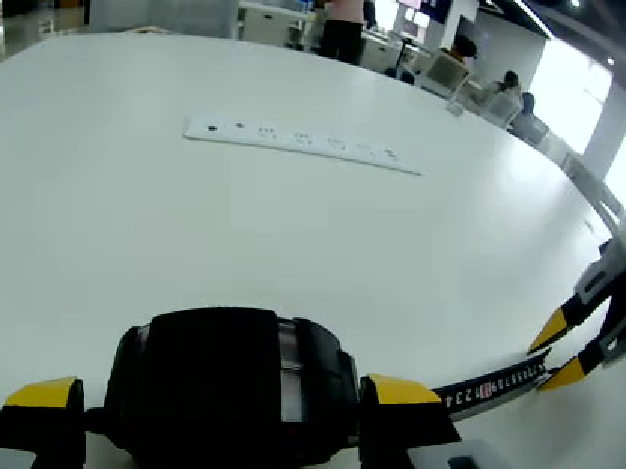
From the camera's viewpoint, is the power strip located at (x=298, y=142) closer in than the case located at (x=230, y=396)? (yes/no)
no
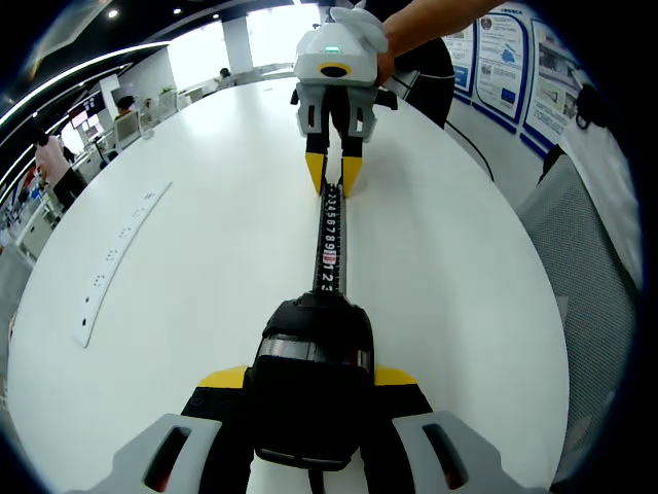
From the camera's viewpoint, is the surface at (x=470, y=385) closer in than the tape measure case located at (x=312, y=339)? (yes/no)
no
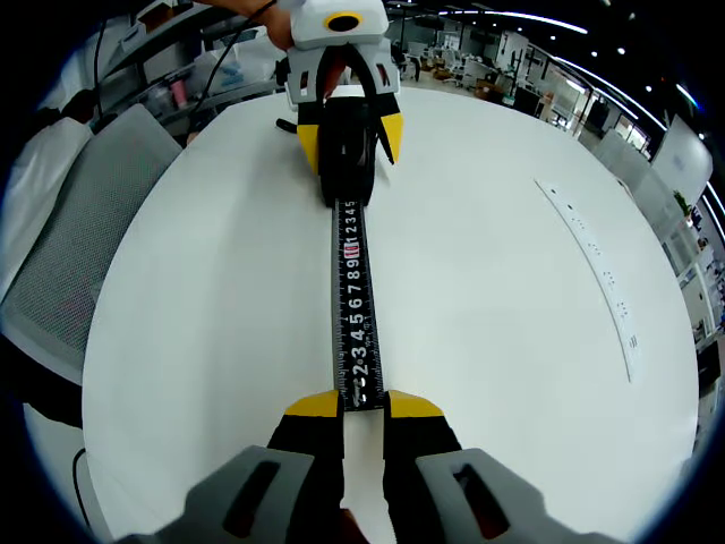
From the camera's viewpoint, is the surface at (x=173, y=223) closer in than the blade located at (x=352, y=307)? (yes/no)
no
